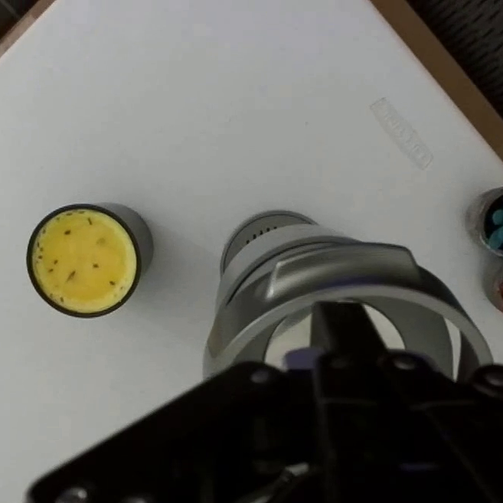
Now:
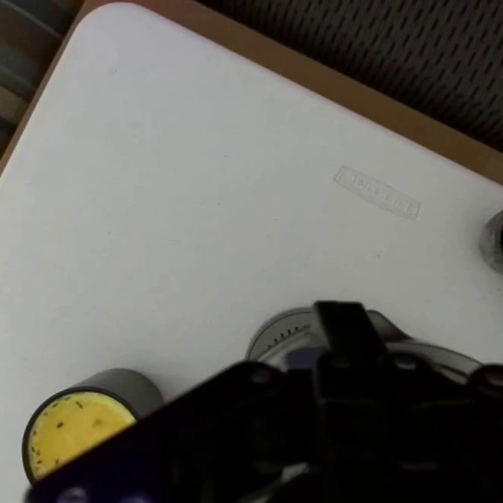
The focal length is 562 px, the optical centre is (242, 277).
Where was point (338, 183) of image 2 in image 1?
[372, 112]
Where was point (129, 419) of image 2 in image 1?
[130, 249]
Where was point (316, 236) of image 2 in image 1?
[335, 152]
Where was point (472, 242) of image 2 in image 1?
[463, 206]
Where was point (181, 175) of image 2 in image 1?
[237, 51]
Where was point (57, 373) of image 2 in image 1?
[67, 190]
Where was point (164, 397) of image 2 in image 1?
[155, 246]
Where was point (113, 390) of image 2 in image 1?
[122, 218]
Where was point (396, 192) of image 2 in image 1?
[418, 139]
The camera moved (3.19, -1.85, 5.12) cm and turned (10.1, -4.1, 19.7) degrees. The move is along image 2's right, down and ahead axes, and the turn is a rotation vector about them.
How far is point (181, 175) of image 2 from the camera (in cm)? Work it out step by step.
In image 1: (237, 51)
Lens distortion: small
Without the rotation = (237, 51) rotated by (-10.1, 4.1, -19.7) degrees = (220, 165)
Shift in x = 220 − 181 = 39 px
Pixels from centre = 220 − 242 = -22 px
Depth = (focal length × move right − pixels from centre × move ahead) ÷ shift = (562 × 3.19 − (-22) × 5.12) ÷ 39 = (1792.78 − (-112.64)) ÷ 39 = 1905.42 ÷ 39 = 48.9 cm
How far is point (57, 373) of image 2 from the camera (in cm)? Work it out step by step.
In image 1: (67, 190)
Lens distortion: small
Without the rotation = (67, 190) rotated by (-10.1, 4.1, -19.7) degrees = (108, 344)
Shift in x = 108 − 57 = 51 px
Pixels from centre = 108 − 242 = -134 px
Depth = (focal length × move right − pixels from centre × move ahead) ÷ shift = (562 × 3.19 − (-134) × 5.12) ÷ 51 = (1792.78 − (-686.08)) ÷ 51 = 2478.86 ÷ 51 = 48.6 cm
